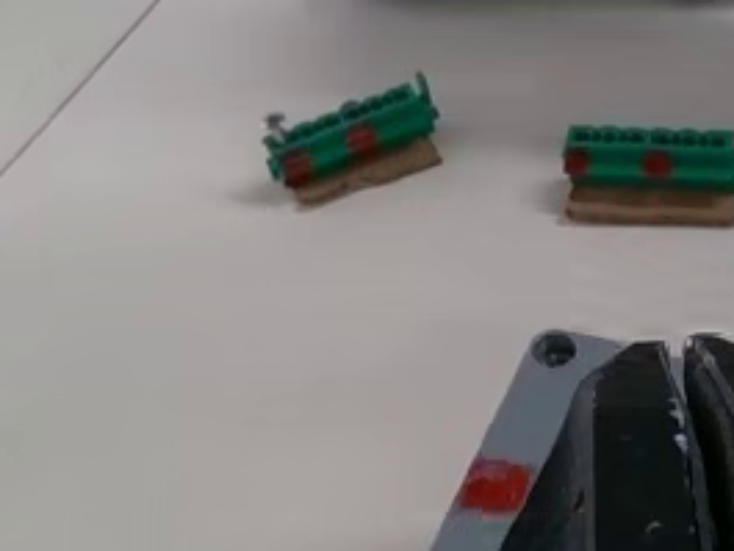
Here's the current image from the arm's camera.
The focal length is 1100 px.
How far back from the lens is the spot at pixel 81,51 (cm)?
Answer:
The spot at pixel 81,51 sits about 40.2 centimetres away.
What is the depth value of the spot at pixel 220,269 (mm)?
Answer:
It's roughly 305 millimetres from the lens.
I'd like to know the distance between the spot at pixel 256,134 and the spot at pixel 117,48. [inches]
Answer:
Roughly 3.3 inches.
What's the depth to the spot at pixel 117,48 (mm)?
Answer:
Somewhere near 400 millimetres.
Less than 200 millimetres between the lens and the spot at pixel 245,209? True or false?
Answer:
false
